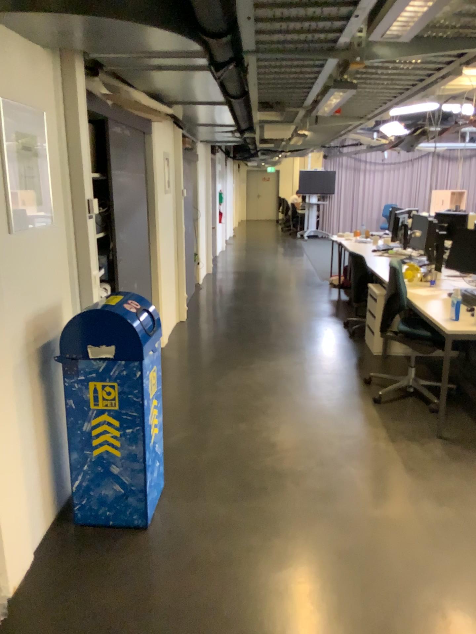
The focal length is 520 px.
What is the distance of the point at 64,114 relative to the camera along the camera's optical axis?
2.54 metres

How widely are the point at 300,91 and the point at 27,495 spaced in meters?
2.47

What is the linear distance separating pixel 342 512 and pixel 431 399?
4.79ft

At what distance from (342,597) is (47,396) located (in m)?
1.57

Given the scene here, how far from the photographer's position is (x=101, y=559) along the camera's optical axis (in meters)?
2.28

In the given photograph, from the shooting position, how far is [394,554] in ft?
7.61

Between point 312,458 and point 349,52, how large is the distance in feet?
7.14

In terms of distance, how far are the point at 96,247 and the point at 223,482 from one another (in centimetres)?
148

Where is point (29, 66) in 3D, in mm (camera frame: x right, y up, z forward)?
(-866, 1018, 2189)

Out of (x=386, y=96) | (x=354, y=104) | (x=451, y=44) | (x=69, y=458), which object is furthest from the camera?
(x=354, y=104)

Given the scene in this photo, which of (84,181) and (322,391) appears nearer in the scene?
(84,181)

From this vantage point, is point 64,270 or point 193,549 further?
point 64,270

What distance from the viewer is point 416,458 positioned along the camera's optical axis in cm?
312

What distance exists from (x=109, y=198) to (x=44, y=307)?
145 centimetres

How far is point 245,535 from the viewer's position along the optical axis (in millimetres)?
2436

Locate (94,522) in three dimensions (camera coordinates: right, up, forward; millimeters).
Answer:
(-678, -1010, 2486)

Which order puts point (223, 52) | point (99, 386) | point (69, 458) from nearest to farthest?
point (223, 52) < point (99, 386) < point (69, 458)

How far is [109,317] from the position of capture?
7.43ft

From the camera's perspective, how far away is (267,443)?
3.30m

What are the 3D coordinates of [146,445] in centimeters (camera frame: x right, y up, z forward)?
(-42, -63, 243)

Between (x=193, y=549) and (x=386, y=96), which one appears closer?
(x=193, y=549)

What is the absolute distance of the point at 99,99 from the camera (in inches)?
124

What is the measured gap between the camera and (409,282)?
4.14 m
